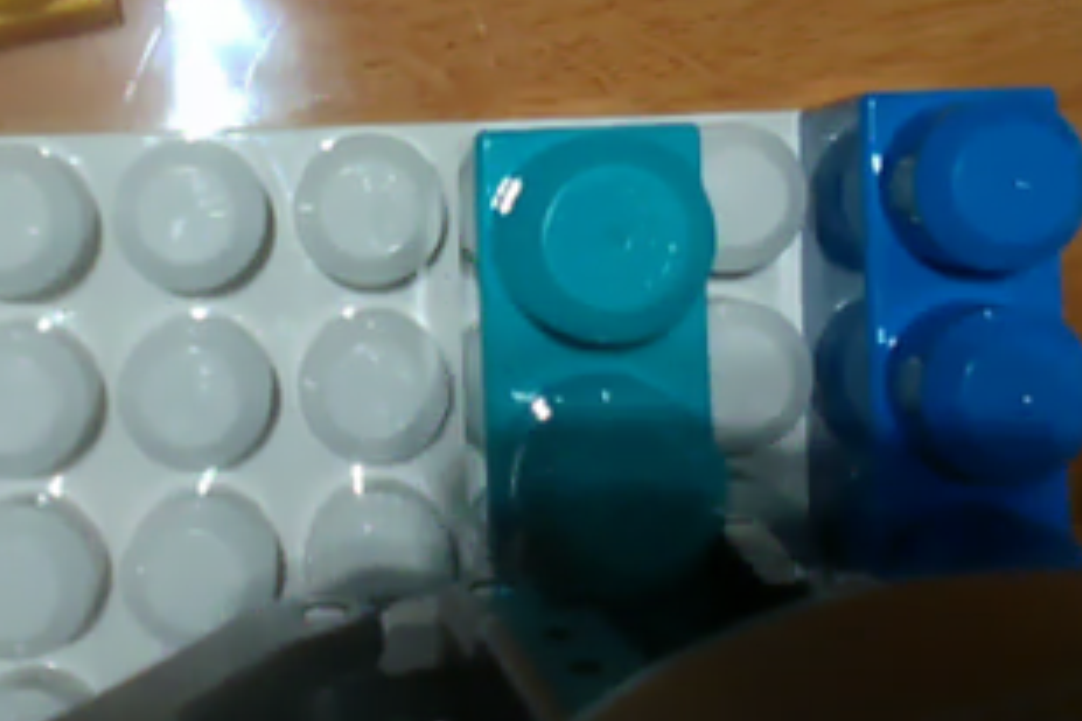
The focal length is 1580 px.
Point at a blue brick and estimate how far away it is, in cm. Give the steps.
Pixel: (957, 397)
Opposite edges: (819, 335), (1071, 332)
Apparent span = sqrt((1071 - 819)^2 + (335 - 332)^2) = 252 px
Actual span ≈ 4.1 cm
Distance from the camera = focal length * actual span / apparent span = 1580 * 4.1 / 252 = 25.7 cm
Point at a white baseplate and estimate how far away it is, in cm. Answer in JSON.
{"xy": [288, 299], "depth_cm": 28.6}
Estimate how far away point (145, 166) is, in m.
0.28
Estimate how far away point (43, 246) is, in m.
0.28
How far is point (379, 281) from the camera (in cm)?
28.0
